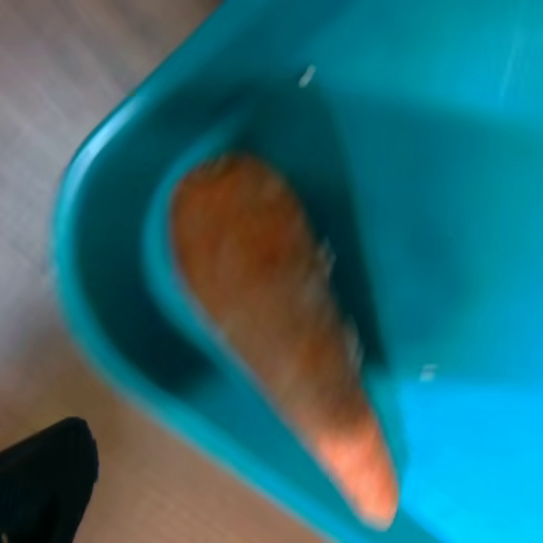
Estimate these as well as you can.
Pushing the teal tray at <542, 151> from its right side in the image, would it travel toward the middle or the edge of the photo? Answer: the middle
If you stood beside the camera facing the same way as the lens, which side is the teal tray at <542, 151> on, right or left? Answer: right
